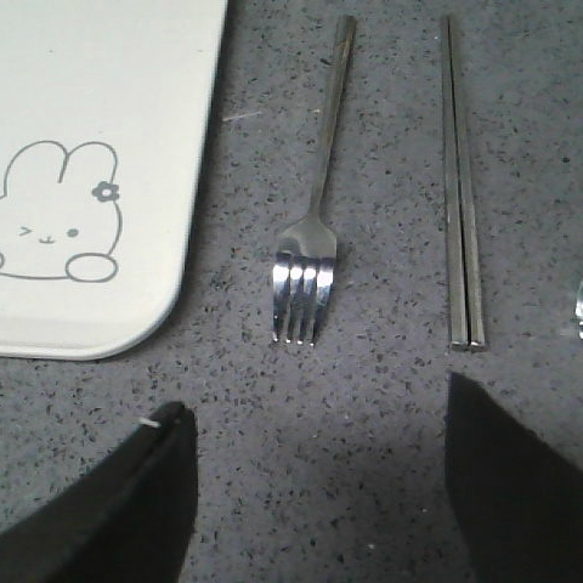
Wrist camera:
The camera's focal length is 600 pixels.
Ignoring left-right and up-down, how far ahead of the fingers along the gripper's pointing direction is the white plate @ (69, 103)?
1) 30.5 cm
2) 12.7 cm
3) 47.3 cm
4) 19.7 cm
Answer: 4) 19.7 cm
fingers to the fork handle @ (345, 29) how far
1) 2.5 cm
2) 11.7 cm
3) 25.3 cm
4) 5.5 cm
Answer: 3) 25.3 cm
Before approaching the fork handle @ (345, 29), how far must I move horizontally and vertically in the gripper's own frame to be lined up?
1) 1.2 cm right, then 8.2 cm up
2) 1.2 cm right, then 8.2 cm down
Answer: 1) 1.2 cm right, then 8.2 cm up
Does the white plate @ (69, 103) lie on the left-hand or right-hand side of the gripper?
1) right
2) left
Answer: 2) left
